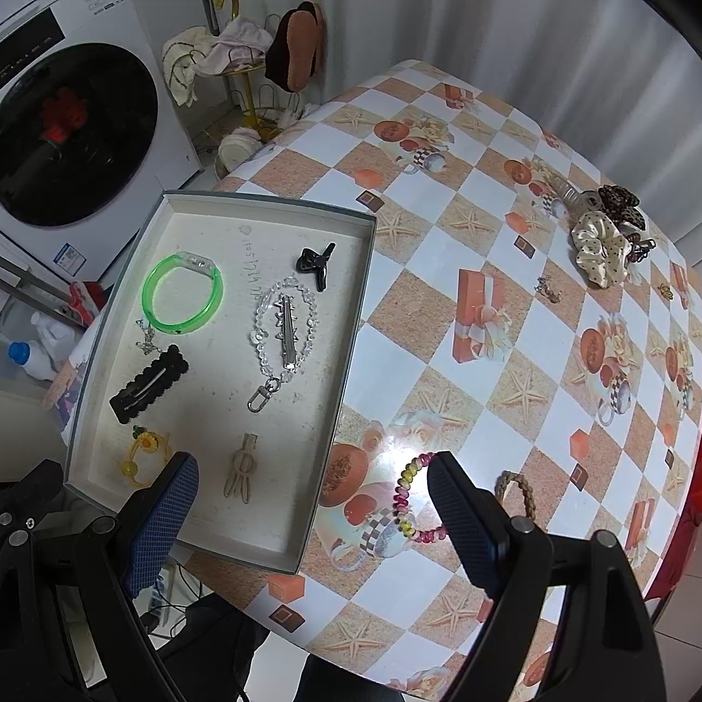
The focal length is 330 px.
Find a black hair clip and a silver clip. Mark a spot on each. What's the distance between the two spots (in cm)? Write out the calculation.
Black hair clip: at (150, 383), depth ≈ 25.9 cm
Silver clip: at (264, 391), depth ≈ 25.9 cm
Difference across the image ≈ 9.9 cm
Depth difference = 25.9 - 25.9 = 0.0 cm
Straight-line distance = √(difference across the image² + depth difference²) = √(9.9² + 0.0²) = 9.9 cm
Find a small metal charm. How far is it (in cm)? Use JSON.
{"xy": [147, 347], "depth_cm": 26.9}
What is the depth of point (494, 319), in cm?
27.3
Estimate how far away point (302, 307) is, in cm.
27.4
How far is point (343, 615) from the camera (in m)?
0.220
